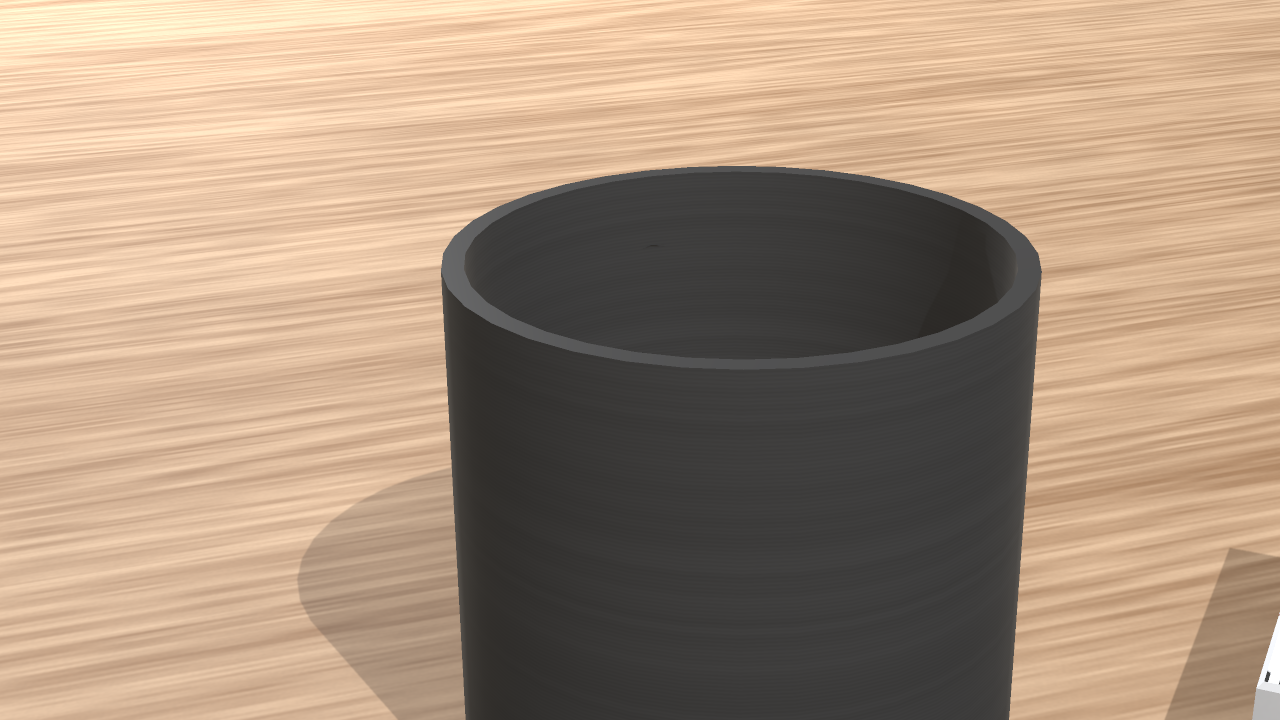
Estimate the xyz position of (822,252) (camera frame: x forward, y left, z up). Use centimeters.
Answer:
(29.3, -2.8, 1.6)

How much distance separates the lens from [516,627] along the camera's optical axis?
0.820ft

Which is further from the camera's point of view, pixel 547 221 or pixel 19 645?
pixel 19 645

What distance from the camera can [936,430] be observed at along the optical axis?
0.232 m

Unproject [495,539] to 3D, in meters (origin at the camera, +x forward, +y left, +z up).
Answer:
(0.248, 0.019, -0.023)

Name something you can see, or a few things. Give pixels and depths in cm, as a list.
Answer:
- mug [737,469]: 22.6 cm

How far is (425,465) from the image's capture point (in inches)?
14.87

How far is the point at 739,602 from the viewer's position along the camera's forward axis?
23.3cm

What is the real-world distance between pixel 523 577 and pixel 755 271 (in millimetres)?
74

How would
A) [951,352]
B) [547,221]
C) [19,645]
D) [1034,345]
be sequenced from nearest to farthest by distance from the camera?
[951,352] → [1034,345] → [547,221] → [19,645]

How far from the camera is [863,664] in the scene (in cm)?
23.9

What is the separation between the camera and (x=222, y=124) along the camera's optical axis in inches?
23.84

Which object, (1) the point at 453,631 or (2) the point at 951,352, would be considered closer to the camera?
(2) the point at 951,352

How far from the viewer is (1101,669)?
1.005ft

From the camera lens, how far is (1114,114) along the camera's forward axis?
60.4 centimetres

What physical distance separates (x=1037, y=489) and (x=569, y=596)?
150mm
